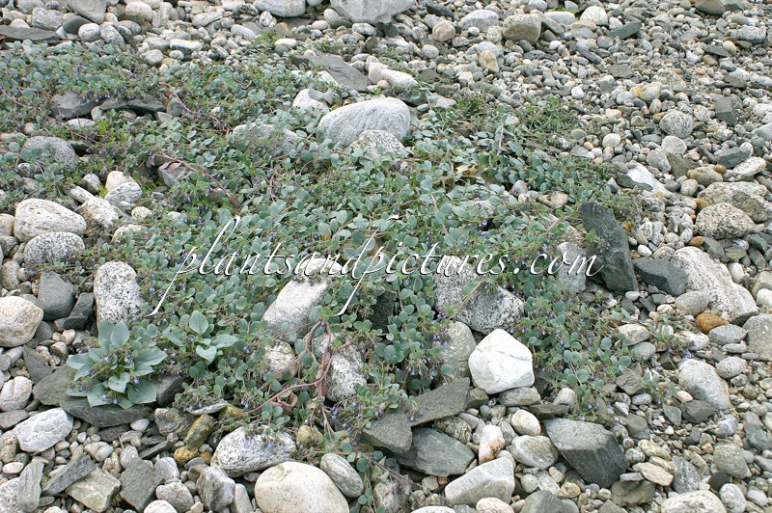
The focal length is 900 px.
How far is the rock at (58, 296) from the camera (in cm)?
181.5
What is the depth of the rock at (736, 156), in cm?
224.6
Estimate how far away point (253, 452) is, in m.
1.47
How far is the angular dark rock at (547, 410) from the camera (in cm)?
169.6
